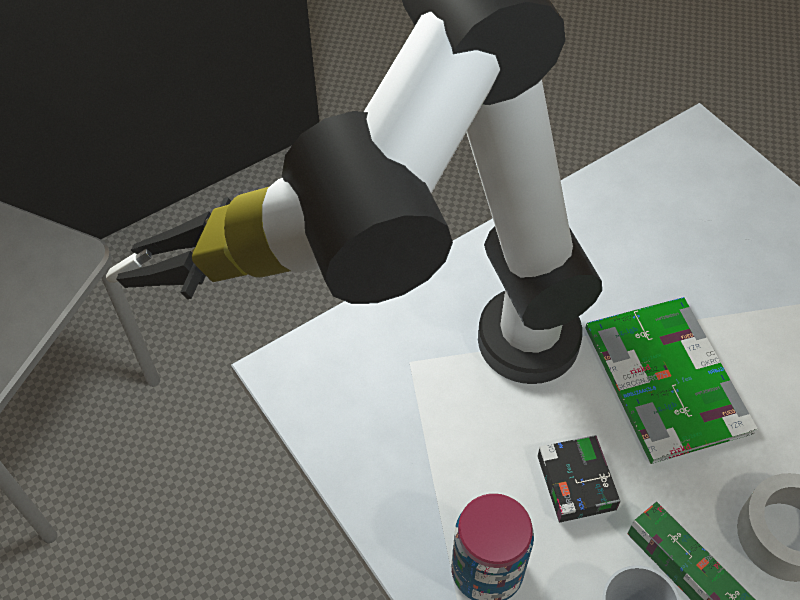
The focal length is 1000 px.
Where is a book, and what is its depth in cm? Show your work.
Position in the image: (669, 380)
Endpoints: (638, 309), (704, 448)
Apparent size = sqrt((704 - 638)^2 + (448 - 309)^2) = 154 px
True size ≈ 20.4 cm
Distance from the camera = focal length * true size / apparent size = 1000 * 20.4 / 154 = 132.5 cm
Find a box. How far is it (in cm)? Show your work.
Position in the image: (578, 478)
Endpoints: (566, 441), (590, 515)
Apparent size = sqrt((590 - 566)^2 + (515 - 441)^2) = 78 px
True size ≈ 9.1 cm
Distance from the camera = focal length * true size / apparent size = 1000 * 9.1 / 78 = 116.7 cm
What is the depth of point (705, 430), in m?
1.208
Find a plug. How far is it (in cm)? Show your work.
Position in the image: (128, 265)
Endpoints: (107, 279), (150, 252)
Apparent size = sqrt((150 - 107)^2 + (279 - 252)^2) = 51 px
True size ≈ 4.6 cm
Distance from the camera = focal length * true size / apparent size = 1000 * 4.6 / 51 = 90.2 cm
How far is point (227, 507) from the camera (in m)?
1.982
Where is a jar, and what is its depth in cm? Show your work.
Position in the image: (491, 547)
Endpoints: (453, 543), (530, 551)
Apparent size = sqrt((530 - 453)^2 + (551 - 543)^2) = 77 px
True size ≈ 7.9 cm
Distance from the camera = focal length * true size / apparent size = 1000 * 7.9 / 77 = 102.6 cm
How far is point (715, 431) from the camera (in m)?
1.207
